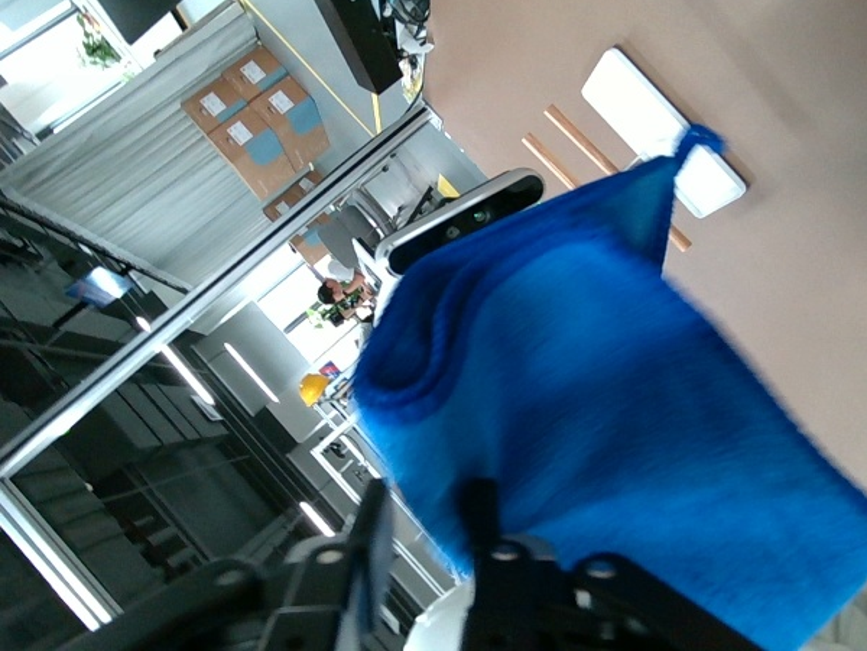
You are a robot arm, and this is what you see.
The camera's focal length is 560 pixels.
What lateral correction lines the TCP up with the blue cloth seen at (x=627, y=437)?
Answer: Close to 0.058 metres right.
